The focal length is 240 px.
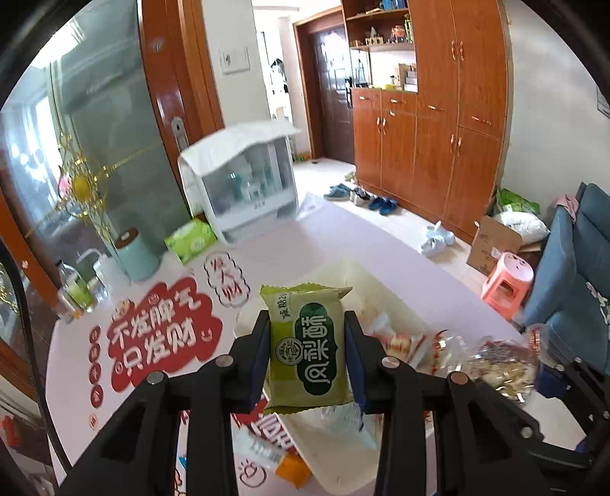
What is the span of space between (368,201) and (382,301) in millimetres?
1878

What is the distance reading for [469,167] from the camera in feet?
4.08

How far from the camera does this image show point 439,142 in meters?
1.35

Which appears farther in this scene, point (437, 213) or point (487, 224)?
point (437, 213)

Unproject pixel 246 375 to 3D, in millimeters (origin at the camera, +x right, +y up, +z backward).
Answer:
(-20, -41, -74)

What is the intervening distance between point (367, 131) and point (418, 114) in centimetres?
57.3

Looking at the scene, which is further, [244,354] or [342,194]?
[342,194]

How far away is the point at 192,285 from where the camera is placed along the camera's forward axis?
546mm

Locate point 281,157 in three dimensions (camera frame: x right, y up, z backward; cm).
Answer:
(-5.8, 26.5, -57.1)

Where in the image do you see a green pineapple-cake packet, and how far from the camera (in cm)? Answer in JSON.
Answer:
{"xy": [307, 347], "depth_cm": 10.5}

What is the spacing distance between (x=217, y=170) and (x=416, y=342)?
0.53m

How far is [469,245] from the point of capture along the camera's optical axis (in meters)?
1.53

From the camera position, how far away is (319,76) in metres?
2.44

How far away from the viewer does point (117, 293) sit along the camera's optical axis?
1.821ft

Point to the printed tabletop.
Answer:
(76, 366)

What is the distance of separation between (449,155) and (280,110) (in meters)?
2.34

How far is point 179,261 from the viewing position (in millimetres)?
626

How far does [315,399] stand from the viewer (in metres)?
0.10
